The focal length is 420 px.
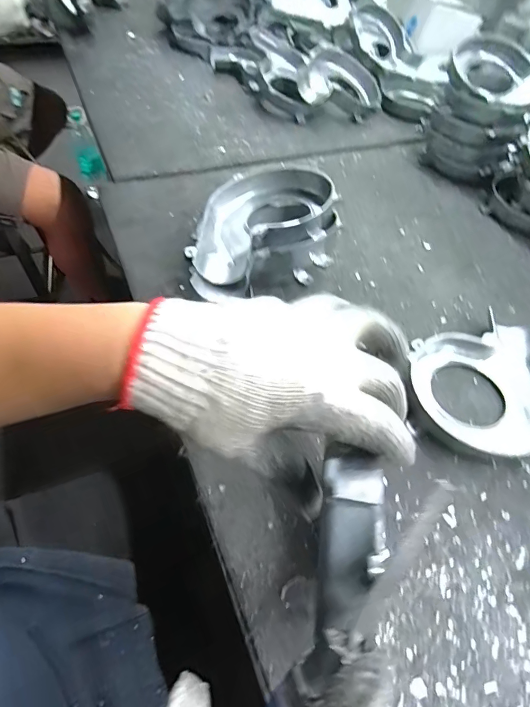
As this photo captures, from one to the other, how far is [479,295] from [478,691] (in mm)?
416

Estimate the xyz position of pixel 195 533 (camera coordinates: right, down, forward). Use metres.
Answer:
(-0.102, 0.266, 0.615)

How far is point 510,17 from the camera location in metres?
0.726

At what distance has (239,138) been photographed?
729mm

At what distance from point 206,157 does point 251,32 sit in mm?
409

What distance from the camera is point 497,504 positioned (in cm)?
37.4

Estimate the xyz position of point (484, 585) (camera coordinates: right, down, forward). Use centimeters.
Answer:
(17.6, 18.6, 33.4)

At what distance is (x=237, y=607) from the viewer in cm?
31.3

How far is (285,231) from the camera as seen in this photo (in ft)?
1.492

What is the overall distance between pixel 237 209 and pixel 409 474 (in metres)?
0.382

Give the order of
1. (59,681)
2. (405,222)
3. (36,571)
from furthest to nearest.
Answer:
(405,222) > (36,571) > (59,681)

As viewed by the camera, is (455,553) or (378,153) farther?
(378,153)

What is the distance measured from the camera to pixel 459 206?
2.178 ft

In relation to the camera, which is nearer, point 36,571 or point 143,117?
point 36,571

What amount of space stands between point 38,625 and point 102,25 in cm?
115.4

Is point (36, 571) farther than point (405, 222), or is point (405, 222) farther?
point (405, 222)

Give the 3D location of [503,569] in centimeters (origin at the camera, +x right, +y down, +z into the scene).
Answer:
(19.6, 17.8, 34.2)

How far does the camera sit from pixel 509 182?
0.672 metres

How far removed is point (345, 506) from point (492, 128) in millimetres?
667

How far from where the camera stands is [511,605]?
1.071 ft

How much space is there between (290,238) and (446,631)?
1.240ft

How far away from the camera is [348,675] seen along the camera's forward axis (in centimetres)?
16.7

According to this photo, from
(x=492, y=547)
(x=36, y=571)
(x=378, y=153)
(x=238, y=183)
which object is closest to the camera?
(x=492, y=547)
